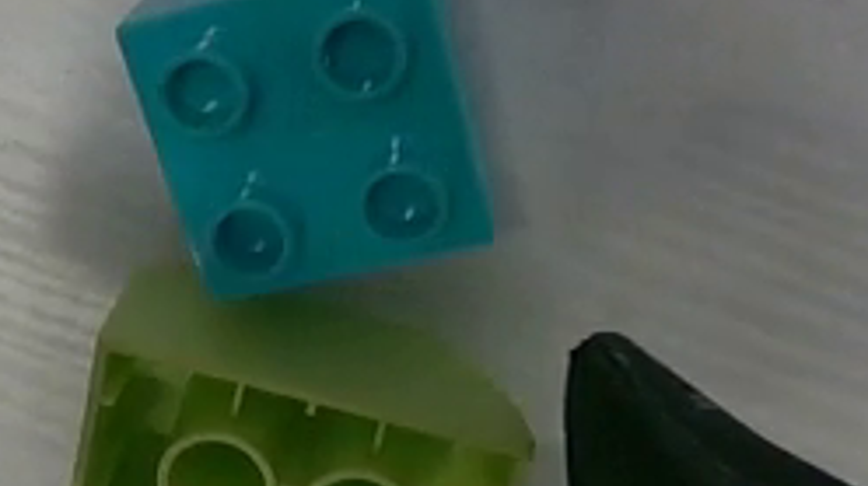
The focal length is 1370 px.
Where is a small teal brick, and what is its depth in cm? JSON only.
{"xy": [299, 92], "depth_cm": 13.4}
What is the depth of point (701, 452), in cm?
10.5
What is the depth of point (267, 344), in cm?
15.0
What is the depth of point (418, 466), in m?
0.147
